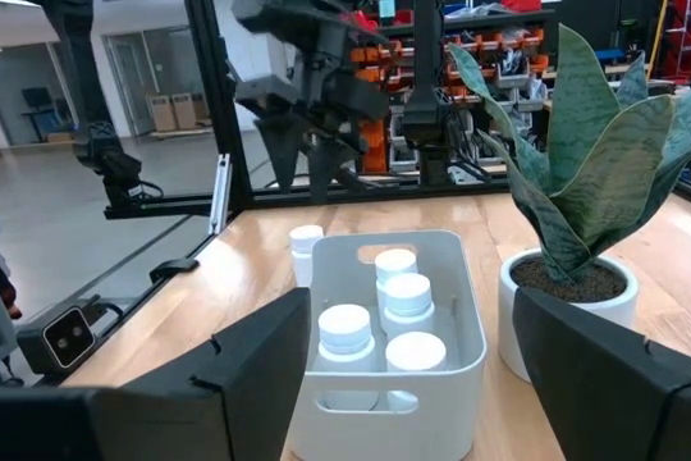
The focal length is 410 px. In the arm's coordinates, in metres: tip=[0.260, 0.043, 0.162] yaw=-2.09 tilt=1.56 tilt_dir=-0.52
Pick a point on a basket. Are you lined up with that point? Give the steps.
Basket: pixel (426, 433)
Spot straight below the gripper: below the picture
Gap right in the picture: about 0.007 m
Gap up in the picture: about 0.085 m
Picture right, in the arm's axes = (cos(yaw), sin(yaw)) = (cos(-2.09), sin(-2.09)) = (-0.496, -0.868)
Picture up, in the arm's axes = (-sin(yaw), cos(yaw)) = (0.868, -0.496)
Move = gap right * picture right + gap up * picture up = 0.007 * (-0.496, -0.868) + 0.085 * (0.868, -0.496) = (0.070, -0.048) m
New position = tip + move = (0.260, 0.043) + (0.070, -0.048) = (0.330, -0.005) m
Length of the move = sqrt(0.070^2 + (-0.048)^2) = 0.085 m
Lined up (within 0.02 m)? 0.085 >= 0.02, so no
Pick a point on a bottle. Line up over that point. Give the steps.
Bottle: pixel (347, 352)
Spot straight below the gripper: below the picture
Gap right in the picture: about -0.038 m
Gap up in the picture: about 0.131 m
Picture right, in the arm's axes = (cos(yaw), sin(yaw)) = (cos(-2.09), sin(-2.09)) = (-0.496, -0.868)
Picture up, in the arm's axes = (-sin(yaw), cos(yaw)) = (0.868, -0.496)
Move = gap right * picture right + gap up * picture up = -0.038 * (-0.496, -0.868) + 0.131 * (0.868, -0.496) = (0.133, -0.032) m
New position = tip + move = (0.260, 0.043) + (0.133, -0.032) = (0.393, 0.011) m
Length of the move = sqrt(0.133^2 + (-0.032)^2) = 0.137 m
Lined up before the move (within 0.02 m)? 0.137 >= 0.02, so no
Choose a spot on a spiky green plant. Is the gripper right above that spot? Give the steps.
Spiky green plant: pixel (591, 187)
Spot straight below the gripper: below the picture
Gap right in the picture: about 0.113 m
Gap up in the picture: about 0.130 m
Picture right, in the arm's axes = (cos(yaw), sin(yaw)) = (cos(-2.09), sin(-2.09)) = (-0.496, -0.868)
Picture up, in the arm's axes = (-sin(yaw), cos(yaw)) = (0.868, -0.496)
Move = gap right * picture right + gap up * picture up = 0.113 * (-0.496, -0.868) + 0.130 * (0.868, -0.496) = (0.057, -0.163) m
New position = tip + move = (0.260, 0.043) + (0.057, -0.163) = (0.317, -0.120) m
Length of the move = sqrt(0.057^2 + (-0.163)^2) = 0.173 m
Lined up (within 0.02 m)? 0.173 >= 0.02, so no
